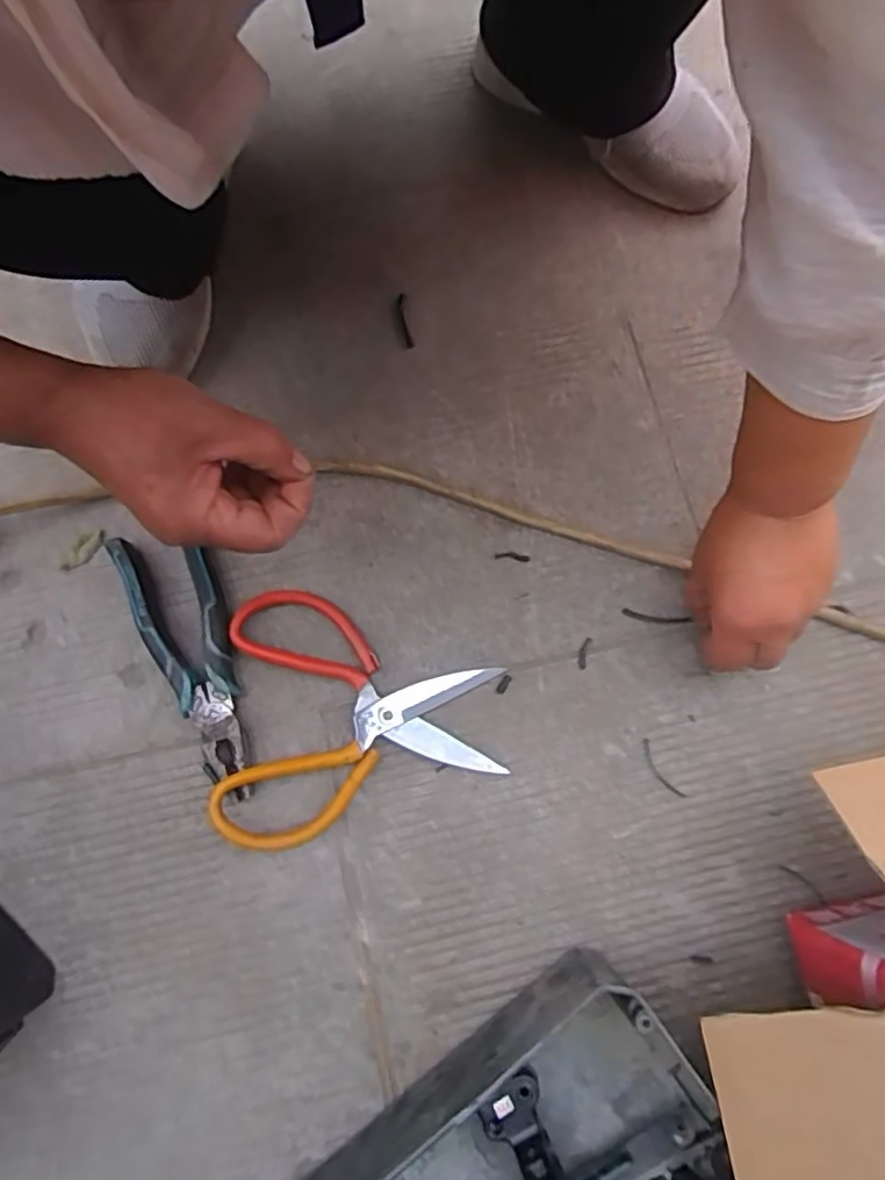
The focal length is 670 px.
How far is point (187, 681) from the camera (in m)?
0.439
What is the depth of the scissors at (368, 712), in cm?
44.0
